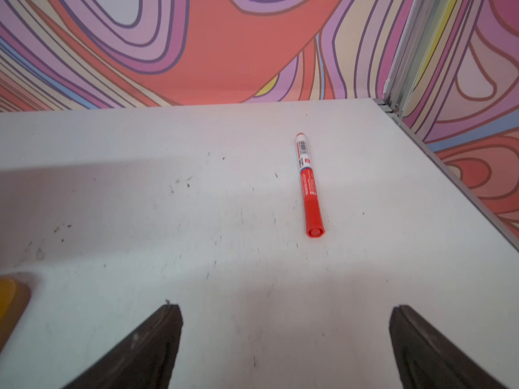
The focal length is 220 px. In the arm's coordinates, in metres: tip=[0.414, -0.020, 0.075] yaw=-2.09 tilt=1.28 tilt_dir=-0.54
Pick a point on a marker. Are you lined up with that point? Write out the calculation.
Marker: pixel (316, 230)
Spot straight below the gripper: (285, 356)
Gap right in the picture ~ 0.026 m
Gap up in the picture ~ 0.090 m
Picture right, in the arm's axes = (cos(yaw), sin(yaw)) = (cos(-2.09), sin(-2.09)) = (-0.496, -0.868)
Picture up, in the arm's axes = (-sin(yaw), cos(yaw)) = (0.868, -0.496)
Move = gap right * picture right + gap up * picture up = 0.026 * (-0.496, -0.868) + 0.090 * (0.868, -0.496) = (0.065, -0.067) m
Target = tip + move = (0.414, -0.020) + (0.065, -0.067) = (0.479, -0.087) m
Distance to move = sqrt(0.065**2 + (-0.067)**2) = 0.093 m
Lined up (within 0.02 m)? 0.093 >= 0.02, so no
